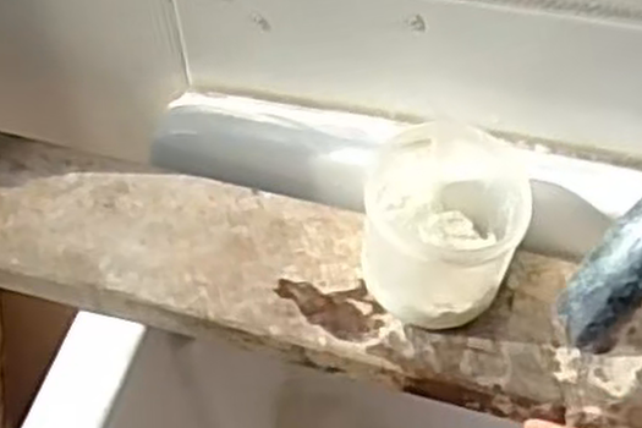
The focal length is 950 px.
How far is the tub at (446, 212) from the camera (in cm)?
53.2
